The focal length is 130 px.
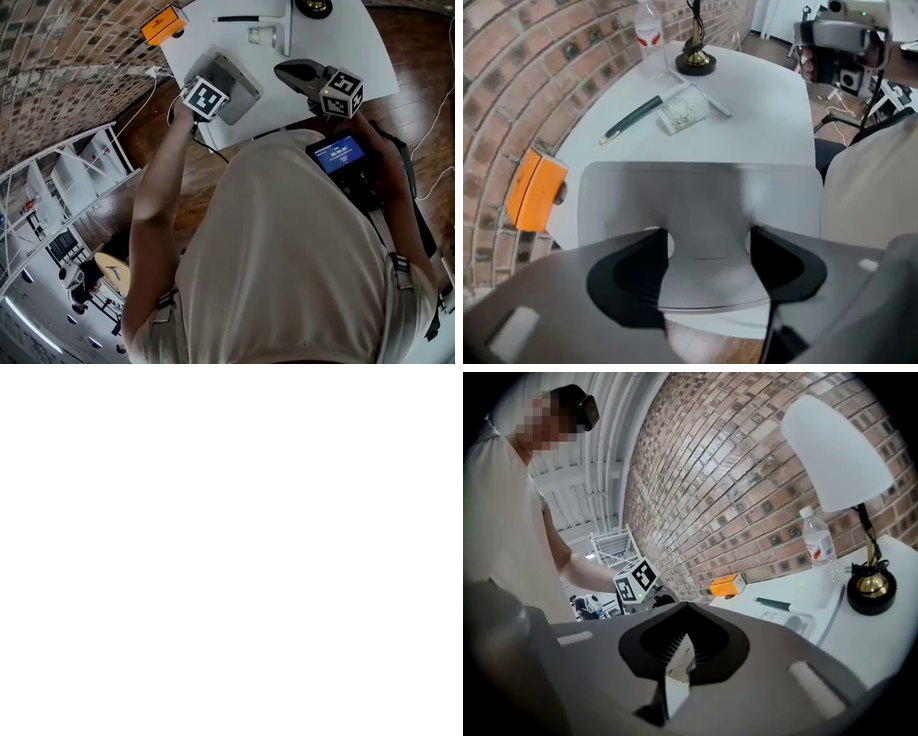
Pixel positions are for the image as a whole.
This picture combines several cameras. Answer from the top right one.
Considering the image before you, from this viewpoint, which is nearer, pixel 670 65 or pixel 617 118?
pixel 617 118

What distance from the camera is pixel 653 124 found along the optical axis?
0.282 metres

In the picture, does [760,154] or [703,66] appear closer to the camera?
[760,154]

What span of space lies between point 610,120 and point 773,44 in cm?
355.0

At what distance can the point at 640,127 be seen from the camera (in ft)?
0.926

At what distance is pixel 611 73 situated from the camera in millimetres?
317

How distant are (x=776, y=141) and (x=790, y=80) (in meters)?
0.311

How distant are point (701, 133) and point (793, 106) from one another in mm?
291

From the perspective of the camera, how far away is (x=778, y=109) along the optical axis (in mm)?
278

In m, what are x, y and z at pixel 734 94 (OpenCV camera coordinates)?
(0.112, -0.233, 0.298)

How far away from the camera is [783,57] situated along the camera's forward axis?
1430 mm

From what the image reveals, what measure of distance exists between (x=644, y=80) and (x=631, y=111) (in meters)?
0.132

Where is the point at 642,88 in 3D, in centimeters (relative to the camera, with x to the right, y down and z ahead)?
(-14.4, -26.2, 32.3)

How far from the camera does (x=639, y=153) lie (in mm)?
265

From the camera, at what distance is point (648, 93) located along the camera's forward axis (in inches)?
12.41

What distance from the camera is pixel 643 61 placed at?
0.273 meters

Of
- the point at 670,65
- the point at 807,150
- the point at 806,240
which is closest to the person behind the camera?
the point at 806,240
